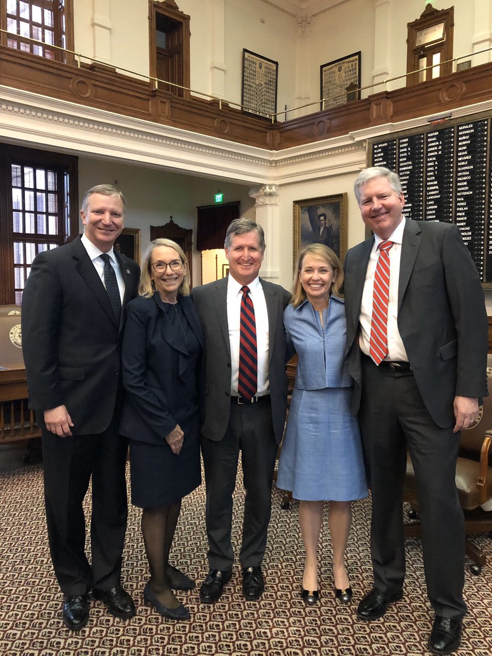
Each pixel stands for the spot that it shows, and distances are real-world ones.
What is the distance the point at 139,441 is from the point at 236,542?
1.37 meters

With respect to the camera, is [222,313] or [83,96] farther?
[83,96]

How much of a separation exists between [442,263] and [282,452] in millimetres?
1266

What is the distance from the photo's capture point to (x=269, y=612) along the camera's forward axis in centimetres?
260

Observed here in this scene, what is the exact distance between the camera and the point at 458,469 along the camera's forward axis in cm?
311

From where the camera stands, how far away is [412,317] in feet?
7.49

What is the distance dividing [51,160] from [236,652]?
10769 millimetres

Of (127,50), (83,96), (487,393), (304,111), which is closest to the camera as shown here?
(487,393)

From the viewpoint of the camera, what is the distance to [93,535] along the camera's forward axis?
8.57 feet

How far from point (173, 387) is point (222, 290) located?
60 centimetres

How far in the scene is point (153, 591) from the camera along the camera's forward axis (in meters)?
2.59

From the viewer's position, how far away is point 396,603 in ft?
8.80

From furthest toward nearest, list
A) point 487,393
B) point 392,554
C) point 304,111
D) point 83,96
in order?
point 304,111 > point 83,96 > point 392,554 > point 487,393

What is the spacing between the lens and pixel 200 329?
260 cm

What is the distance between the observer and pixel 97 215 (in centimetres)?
240

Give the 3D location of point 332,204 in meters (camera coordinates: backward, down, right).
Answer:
(-10.52, -2.54, 1.79)

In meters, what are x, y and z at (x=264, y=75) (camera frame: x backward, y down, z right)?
(-13.54, -6.71, 0.50)

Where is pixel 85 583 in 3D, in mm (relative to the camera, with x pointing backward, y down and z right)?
(-2582, 1295, -813)

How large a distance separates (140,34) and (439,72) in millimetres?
6698

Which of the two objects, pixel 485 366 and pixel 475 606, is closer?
pixel 485 366

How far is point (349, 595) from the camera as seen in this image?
8.75 ft

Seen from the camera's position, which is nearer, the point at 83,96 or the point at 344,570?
the point at 344,570

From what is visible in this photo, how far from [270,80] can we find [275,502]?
12525 mm
